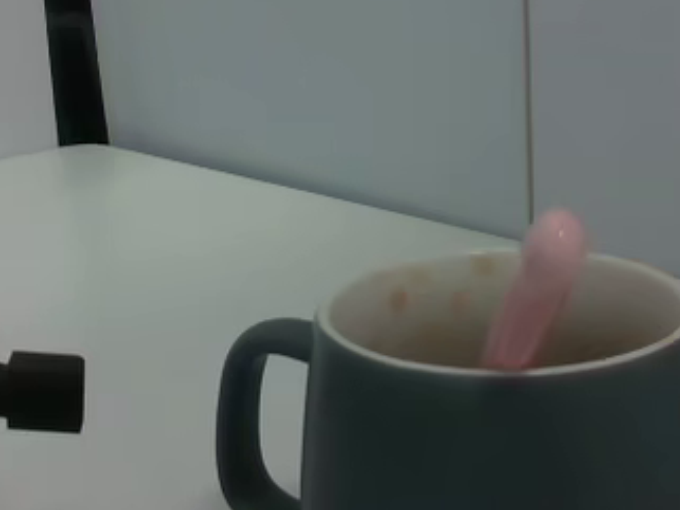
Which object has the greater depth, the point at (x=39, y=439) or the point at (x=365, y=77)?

The point at (x=365, y=77) sits farther back.

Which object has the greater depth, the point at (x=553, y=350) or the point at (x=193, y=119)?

The point at (x=193, y=119) sits farther back.

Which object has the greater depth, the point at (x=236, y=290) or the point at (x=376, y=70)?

The point at (x=376, y=70) sits farther back.

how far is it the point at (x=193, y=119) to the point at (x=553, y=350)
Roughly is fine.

Somewhere around 526 mm.

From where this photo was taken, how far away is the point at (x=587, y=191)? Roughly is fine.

Somewhere near 576 mm.

